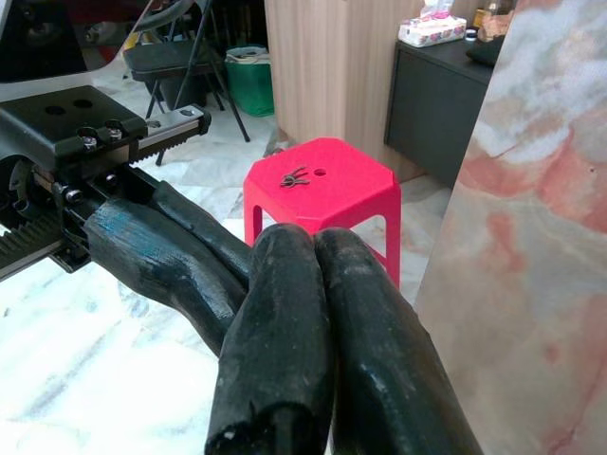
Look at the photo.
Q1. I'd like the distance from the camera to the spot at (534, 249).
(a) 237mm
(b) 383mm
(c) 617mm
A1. (a)

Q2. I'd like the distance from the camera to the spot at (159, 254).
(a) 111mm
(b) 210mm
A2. (a)

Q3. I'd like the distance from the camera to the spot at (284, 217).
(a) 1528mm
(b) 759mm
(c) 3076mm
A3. (b)

